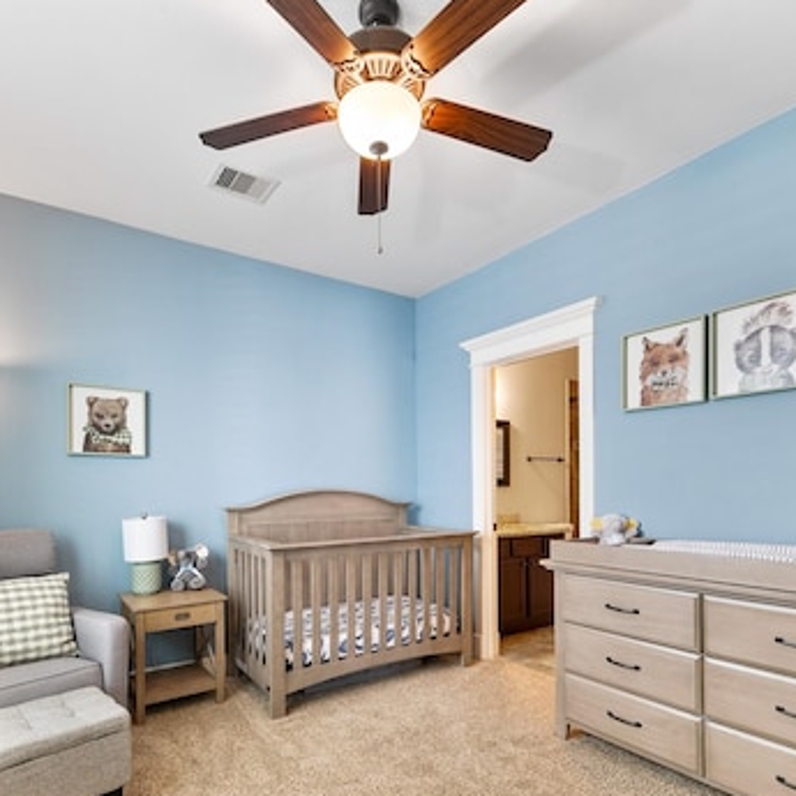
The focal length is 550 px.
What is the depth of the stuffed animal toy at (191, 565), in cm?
326.4
